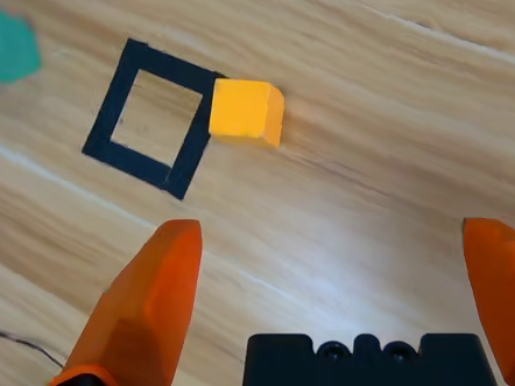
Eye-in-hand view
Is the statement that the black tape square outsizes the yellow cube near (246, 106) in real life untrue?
no
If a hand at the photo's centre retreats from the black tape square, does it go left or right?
right
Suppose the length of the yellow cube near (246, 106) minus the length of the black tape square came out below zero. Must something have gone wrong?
no
